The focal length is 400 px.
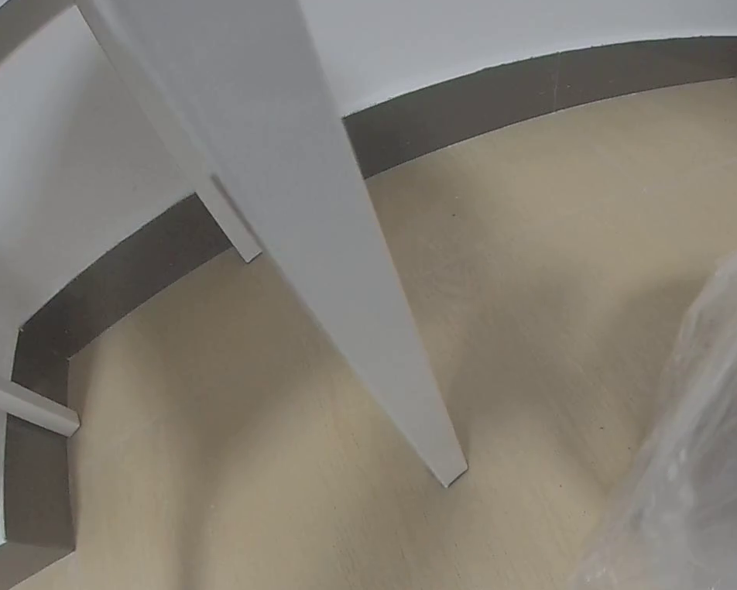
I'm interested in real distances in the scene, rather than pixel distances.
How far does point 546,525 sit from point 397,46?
1.700 ft

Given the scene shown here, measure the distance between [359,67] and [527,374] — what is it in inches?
15.28

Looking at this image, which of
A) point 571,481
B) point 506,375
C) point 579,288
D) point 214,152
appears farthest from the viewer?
point 579,288

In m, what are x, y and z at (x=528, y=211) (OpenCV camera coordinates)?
(0.180, -0.104, 0.452)

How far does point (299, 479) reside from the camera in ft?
1.106

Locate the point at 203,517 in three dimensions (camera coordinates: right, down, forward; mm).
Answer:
(-170, 200, 344)

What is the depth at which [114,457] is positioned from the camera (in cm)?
42.2

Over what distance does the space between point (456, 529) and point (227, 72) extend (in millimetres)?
312

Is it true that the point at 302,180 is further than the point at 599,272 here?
No

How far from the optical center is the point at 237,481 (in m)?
0.355

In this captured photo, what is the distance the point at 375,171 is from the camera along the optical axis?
56.0cm

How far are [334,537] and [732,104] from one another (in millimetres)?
881

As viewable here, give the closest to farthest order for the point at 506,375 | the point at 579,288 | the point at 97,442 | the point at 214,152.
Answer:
the point at 214,152, the point at 506,375, the point at 579,288, the point at 97,442

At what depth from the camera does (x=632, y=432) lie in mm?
272

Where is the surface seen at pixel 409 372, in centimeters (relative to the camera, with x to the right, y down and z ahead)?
(1.5, 2.9, 15.1)

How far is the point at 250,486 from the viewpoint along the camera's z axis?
0.348 m

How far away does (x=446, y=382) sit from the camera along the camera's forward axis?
1.157ft

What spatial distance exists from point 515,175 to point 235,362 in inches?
15.77

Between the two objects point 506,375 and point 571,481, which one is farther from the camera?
point 506,375

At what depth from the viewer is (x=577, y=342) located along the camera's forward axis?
33.8 cm

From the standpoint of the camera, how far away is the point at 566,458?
0.278 meters

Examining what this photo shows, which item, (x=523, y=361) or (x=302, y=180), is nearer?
(x=302, y=180)

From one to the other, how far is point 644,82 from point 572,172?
11.08 inches
